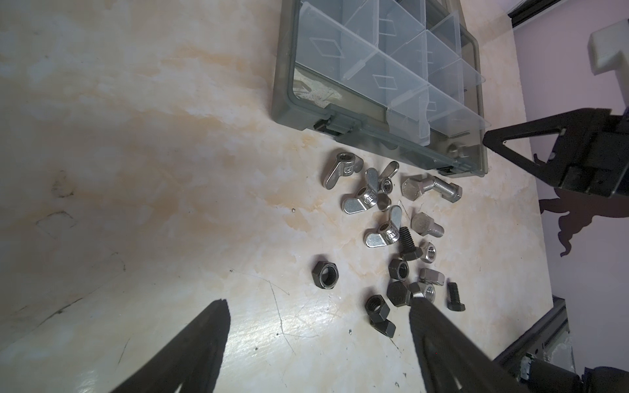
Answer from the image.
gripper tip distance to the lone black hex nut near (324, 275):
10.5 centimeters.
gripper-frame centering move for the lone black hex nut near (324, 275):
0.8 centimeters right, 6.6 centimeters down.
